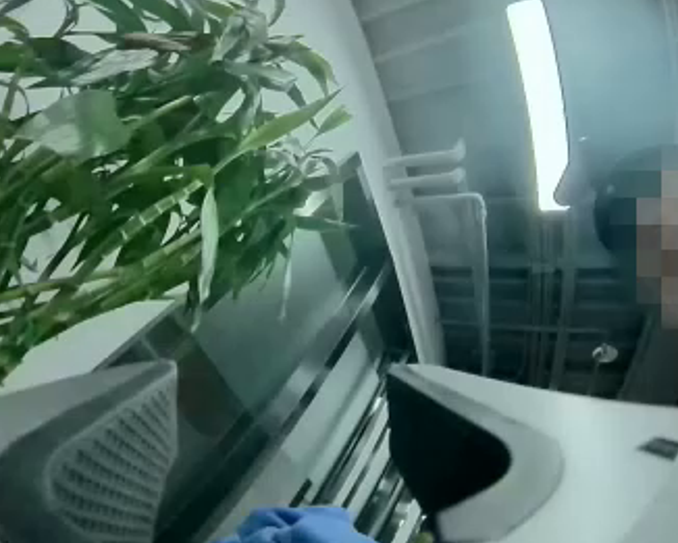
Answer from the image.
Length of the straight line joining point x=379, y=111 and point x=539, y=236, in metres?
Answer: 1.55 m
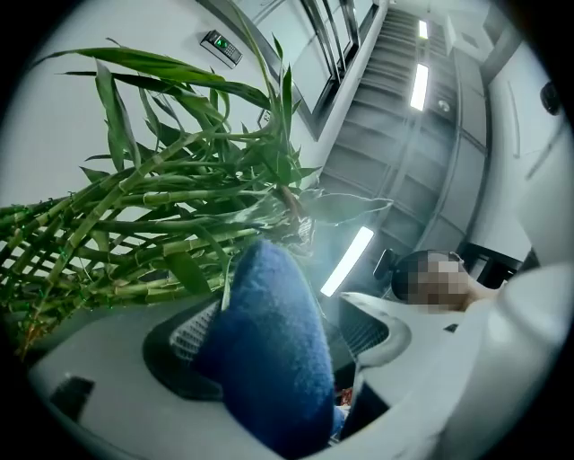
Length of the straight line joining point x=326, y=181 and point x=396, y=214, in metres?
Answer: 1.27 m
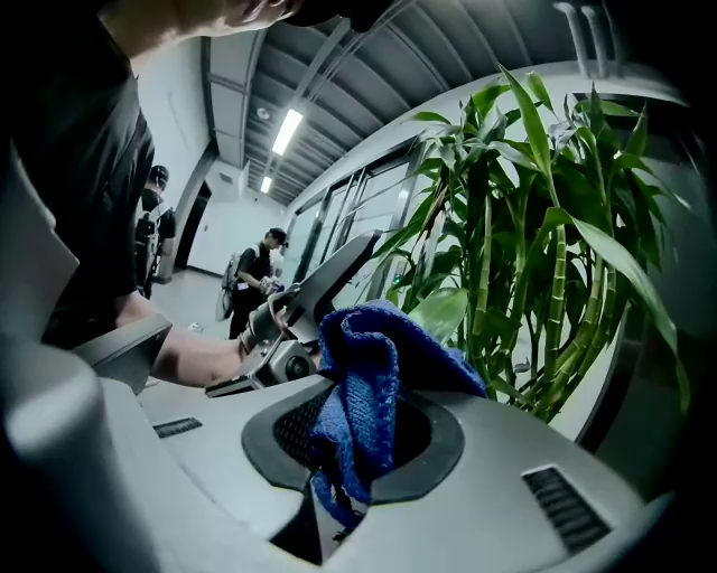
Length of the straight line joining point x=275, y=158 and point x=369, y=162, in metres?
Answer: 3.01 m
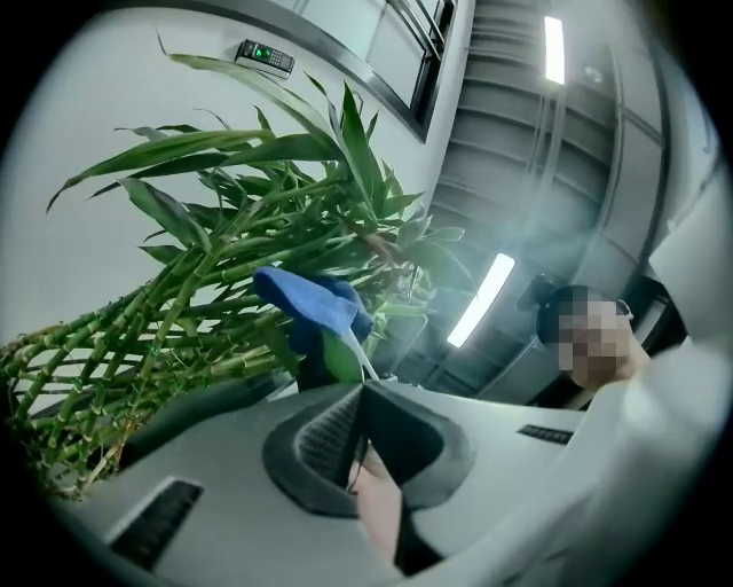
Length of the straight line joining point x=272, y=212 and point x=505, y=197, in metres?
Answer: 2.28 m
